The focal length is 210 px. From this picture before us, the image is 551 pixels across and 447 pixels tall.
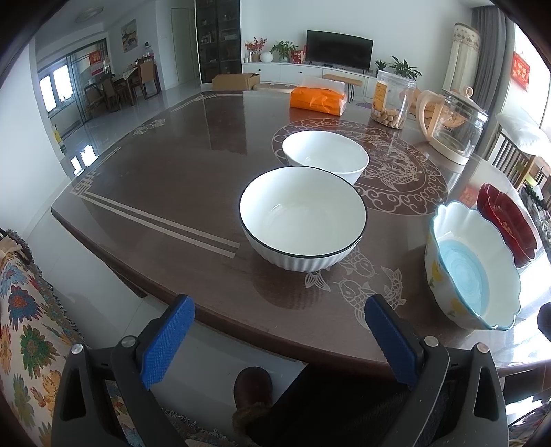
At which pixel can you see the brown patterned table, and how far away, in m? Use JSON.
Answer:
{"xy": [172, 178], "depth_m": 0.301}

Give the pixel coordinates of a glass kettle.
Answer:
[451, 127]

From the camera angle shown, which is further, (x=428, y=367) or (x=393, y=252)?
(x=393, y=252)

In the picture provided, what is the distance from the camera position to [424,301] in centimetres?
18.1

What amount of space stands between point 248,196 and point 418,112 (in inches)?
20.66

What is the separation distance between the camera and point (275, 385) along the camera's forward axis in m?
0.552

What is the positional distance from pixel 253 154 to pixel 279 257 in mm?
245

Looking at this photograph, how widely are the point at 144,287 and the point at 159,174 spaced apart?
0.205 metres

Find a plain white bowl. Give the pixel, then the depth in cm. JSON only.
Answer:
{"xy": [325, 156], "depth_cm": 28.1}

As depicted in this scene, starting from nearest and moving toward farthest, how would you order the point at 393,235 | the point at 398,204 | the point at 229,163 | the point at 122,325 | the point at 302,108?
the point at 393,235 < the point at 398,204 < the point at 229,163 < the point at 302,108 < the point at 122,325

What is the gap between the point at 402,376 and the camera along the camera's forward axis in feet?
0.198

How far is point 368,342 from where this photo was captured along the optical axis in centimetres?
16.1

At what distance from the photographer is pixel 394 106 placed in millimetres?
423

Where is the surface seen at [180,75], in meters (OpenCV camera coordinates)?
(-2.015, -3.316, 3.065)

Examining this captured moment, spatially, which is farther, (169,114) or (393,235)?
(169,114)

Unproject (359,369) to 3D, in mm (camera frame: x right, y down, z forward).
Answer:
(72, 119, 153)

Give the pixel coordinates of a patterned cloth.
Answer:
[27,326]

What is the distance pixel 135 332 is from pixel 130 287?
18.7 cm

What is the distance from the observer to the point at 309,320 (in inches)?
6.93

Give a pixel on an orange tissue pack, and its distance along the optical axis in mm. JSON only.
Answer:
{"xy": [318, 99], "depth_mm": 465}

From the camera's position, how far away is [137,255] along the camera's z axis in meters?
0.212

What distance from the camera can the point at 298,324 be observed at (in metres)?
0.174
